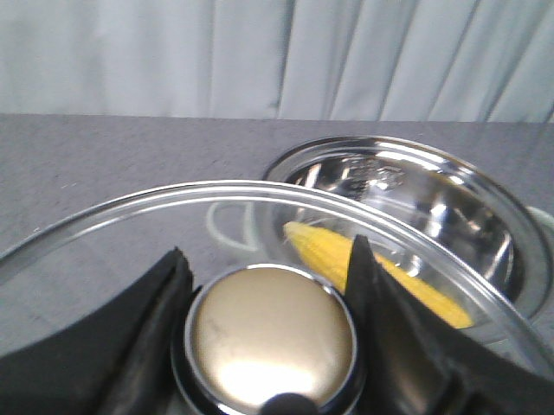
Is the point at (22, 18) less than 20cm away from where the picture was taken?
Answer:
nope
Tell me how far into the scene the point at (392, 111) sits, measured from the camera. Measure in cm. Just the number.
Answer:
76.4
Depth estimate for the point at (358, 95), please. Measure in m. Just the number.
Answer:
0.734
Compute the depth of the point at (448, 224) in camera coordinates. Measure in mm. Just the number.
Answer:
422
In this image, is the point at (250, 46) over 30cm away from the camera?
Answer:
yep
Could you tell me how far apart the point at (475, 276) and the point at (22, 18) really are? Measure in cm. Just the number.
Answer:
63.4
